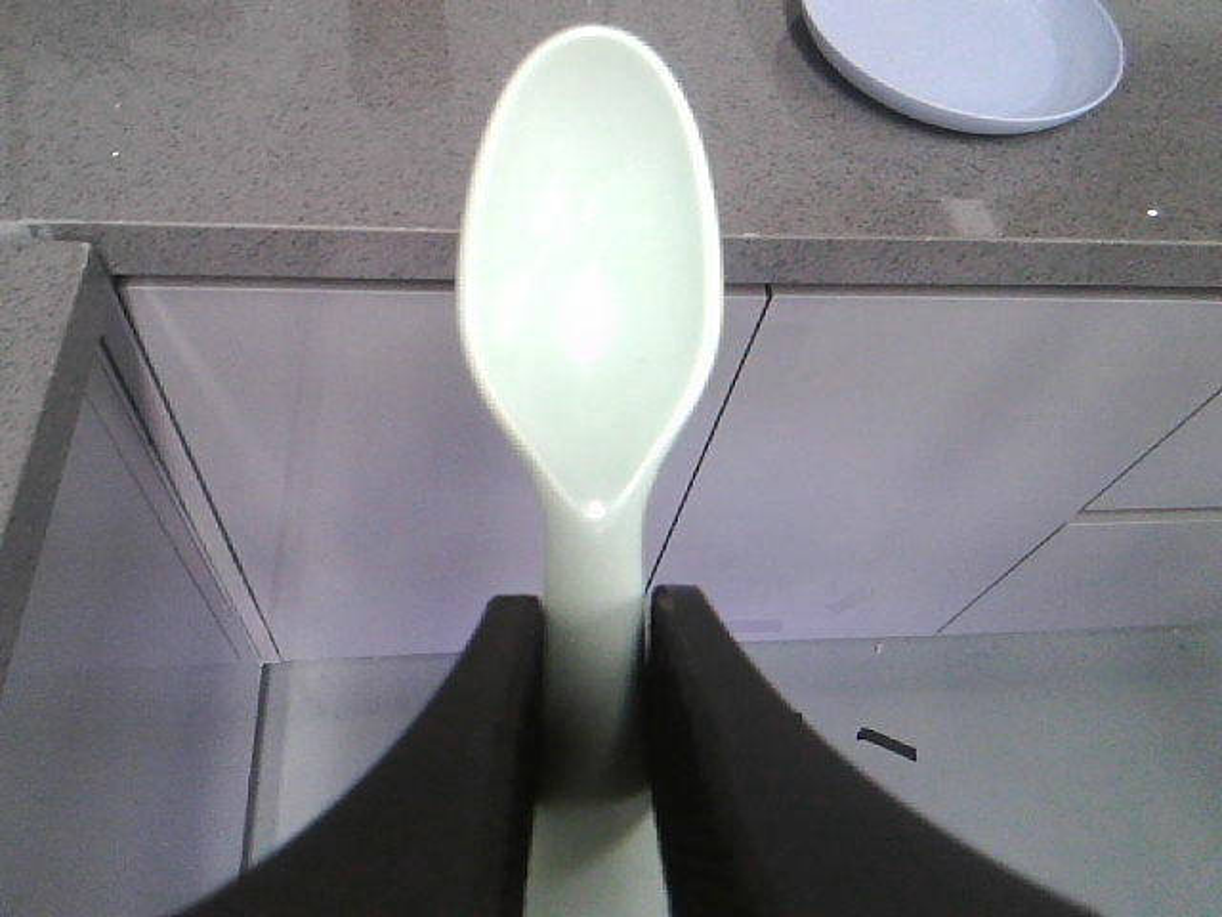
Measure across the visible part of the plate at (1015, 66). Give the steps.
Actual span ≈ 20.0 cm
Edge pixels: (835, 66), (1123, 66)
Span in pixels = 1123 - 835 = 288 px
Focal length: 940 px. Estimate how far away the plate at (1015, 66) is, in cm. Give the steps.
Depth = focal length * actual span / span in pixels = 940 * 20.0 / 288 = 65.3 cm
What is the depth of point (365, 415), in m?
0.680
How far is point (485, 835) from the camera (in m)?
0.068
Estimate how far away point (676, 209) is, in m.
0.119
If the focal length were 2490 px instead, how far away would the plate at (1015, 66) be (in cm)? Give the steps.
Depth = focal length * actual span / span in pixels = 2490 * 20.0 / 288 = 172.9 cm
